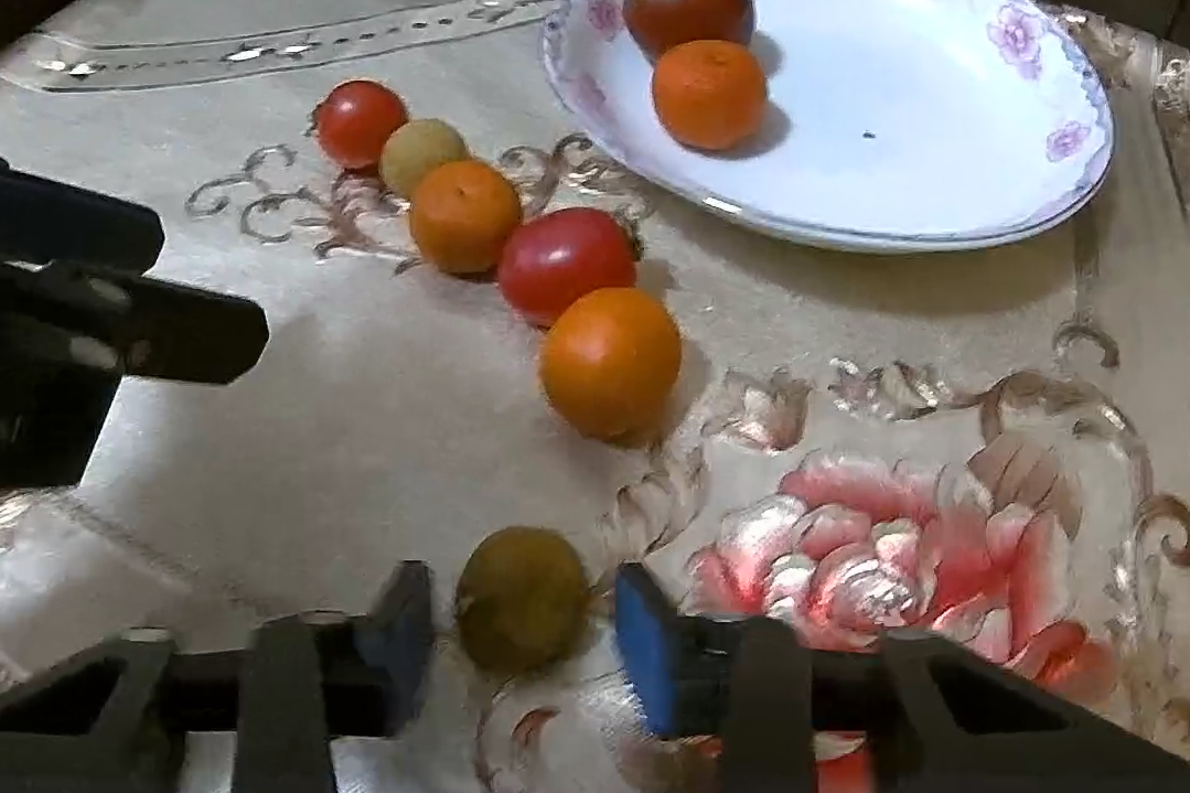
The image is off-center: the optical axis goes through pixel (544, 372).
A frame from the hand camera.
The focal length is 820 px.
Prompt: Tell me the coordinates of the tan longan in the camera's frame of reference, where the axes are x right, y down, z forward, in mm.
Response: (-31, -66, 226)

